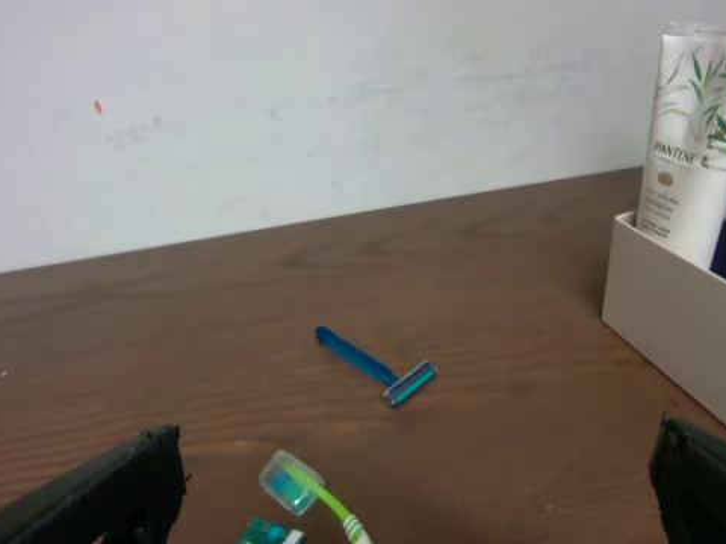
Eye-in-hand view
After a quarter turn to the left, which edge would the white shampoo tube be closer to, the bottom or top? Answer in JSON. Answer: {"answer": "top"}
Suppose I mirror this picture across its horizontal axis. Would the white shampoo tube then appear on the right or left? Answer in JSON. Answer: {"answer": "right"}
